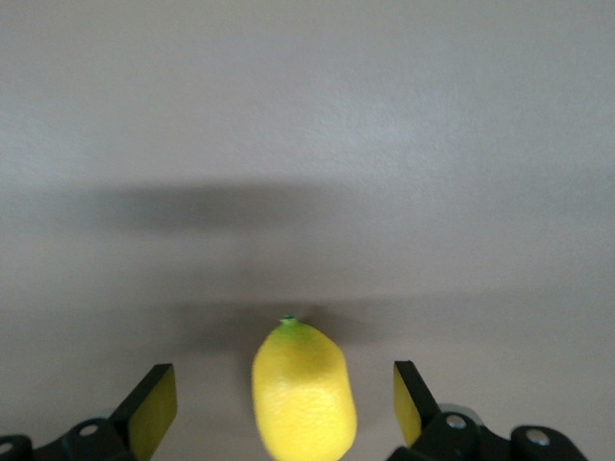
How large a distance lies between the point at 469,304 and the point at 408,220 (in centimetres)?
7.2

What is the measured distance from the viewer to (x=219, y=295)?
9.73 inches

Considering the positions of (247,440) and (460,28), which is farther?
(247,440)

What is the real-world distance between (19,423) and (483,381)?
329 mm

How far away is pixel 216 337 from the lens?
0.252 metres

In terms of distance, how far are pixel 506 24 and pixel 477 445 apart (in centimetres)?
23.1

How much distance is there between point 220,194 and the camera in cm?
23.6

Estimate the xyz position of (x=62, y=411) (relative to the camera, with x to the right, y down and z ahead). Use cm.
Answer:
(-17.4, 12.7, 26.0)

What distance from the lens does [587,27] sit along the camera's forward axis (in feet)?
0.726

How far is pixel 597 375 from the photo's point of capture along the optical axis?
0.259 meters

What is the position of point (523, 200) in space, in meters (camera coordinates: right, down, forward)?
(0.138, -0.021, 0.238)

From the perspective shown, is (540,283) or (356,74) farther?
(540,283)

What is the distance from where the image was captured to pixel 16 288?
24.5cm

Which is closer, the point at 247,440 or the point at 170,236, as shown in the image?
the point at 170,236

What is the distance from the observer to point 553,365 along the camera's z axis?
0.844ft

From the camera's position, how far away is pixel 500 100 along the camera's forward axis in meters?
0.228

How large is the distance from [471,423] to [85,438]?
10.6 centimetres

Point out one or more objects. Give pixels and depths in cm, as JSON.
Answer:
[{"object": "lemon", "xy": [305, 402], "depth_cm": 20.5}]
